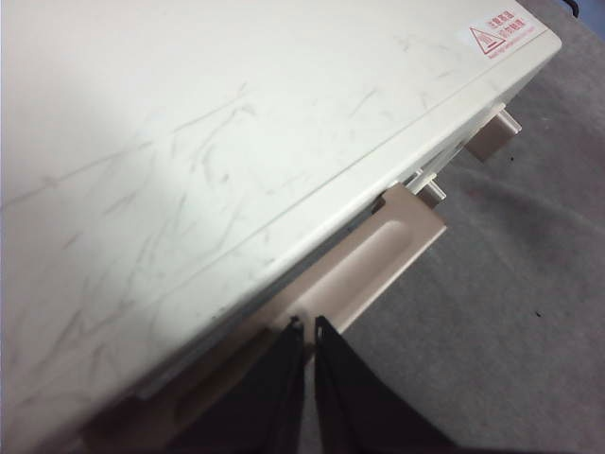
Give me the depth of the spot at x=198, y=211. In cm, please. 12.6 centimeters
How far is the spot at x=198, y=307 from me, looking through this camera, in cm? 11.4 centimeters
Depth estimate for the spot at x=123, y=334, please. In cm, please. 10.6 centimeters
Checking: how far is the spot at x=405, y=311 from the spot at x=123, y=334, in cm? 29.6 centimeters
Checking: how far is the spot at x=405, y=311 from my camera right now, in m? 0.369 meters
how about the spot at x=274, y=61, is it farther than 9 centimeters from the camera yep
